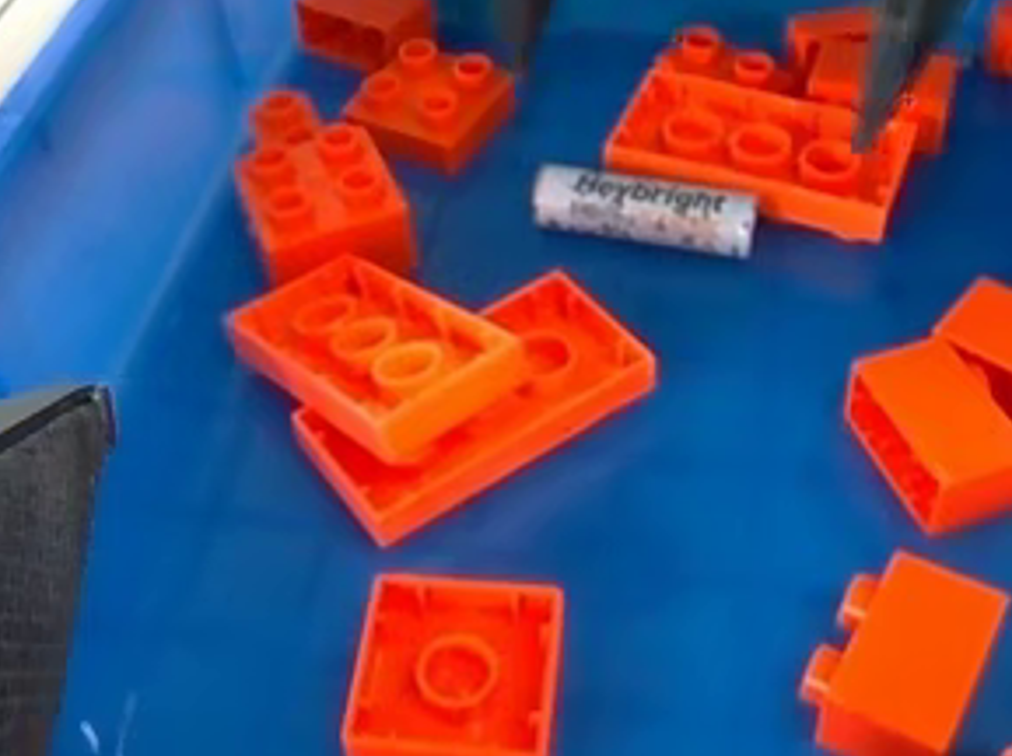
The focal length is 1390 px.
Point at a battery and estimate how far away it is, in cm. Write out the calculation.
Location: (586, 201)
Edge pixels: (533, 191), (754, 228)
Span in the image = √((754 − 533)² + (228 − 191)²) = 224 px
Physical span ≈ 4.4 cm
Distance from the camera = focal length × physical span ÷ span in the image = 1390 × 4.4 ÷ 224 = 27.3 cm
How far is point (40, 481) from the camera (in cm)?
8.6
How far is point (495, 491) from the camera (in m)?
0.240
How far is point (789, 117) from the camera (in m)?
0.290
